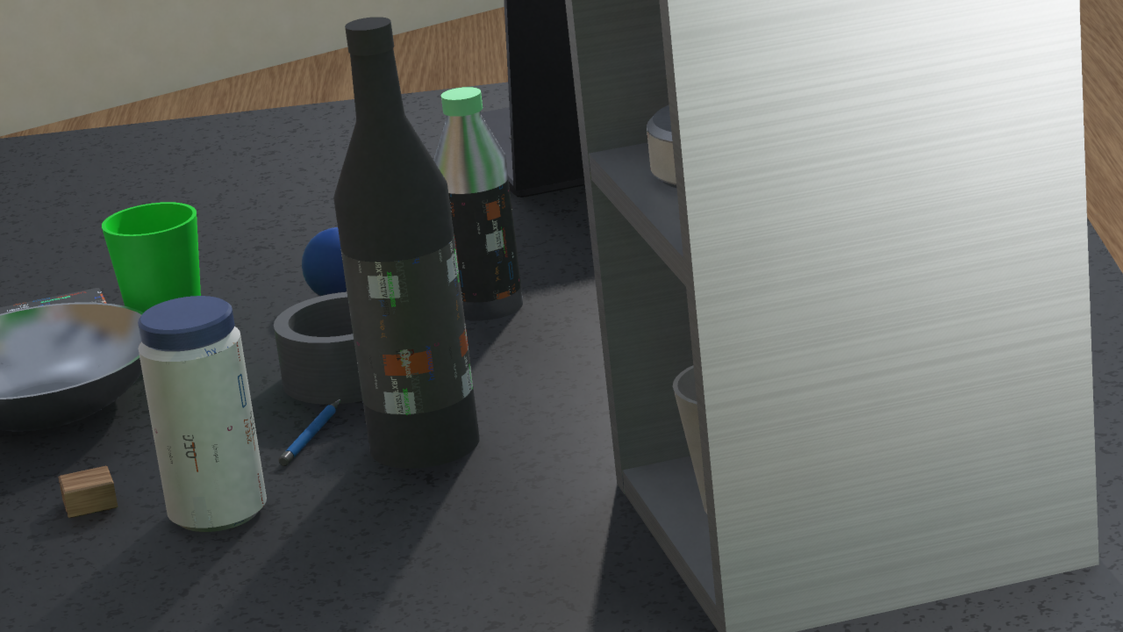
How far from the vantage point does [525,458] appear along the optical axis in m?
1.851

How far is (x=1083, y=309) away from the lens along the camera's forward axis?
1.566 m

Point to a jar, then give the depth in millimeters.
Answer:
[201, 413], 1759 millimeters

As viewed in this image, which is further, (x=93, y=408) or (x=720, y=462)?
(x=93, y=408)

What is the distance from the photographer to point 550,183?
7.684 feet

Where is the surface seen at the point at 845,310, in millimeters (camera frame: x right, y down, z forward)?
(158, -3, 1528)

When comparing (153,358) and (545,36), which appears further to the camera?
(545,36)

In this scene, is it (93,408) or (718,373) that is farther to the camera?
(93,408)

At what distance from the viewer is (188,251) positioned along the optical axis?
2.065m

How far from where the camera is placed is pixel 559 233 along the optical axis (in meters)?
2.252

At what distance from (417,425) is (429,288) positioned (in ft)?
0.319

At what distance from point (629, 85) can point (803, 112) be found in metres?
0.228

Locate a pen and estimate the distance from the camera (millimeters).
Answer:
[308, 434], 1911 millimeters

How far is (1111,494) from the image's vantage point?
1711 millimetres

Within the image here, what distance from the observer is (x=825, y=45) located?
4.824ft

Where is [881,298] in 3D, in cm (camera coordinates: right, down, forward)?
(17.8, -1.0, 153.1)

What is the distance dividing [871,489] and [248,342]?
0.677 m

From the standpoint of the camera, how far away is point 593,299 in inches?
82.94

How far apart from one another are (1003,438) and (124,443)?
67.1cm
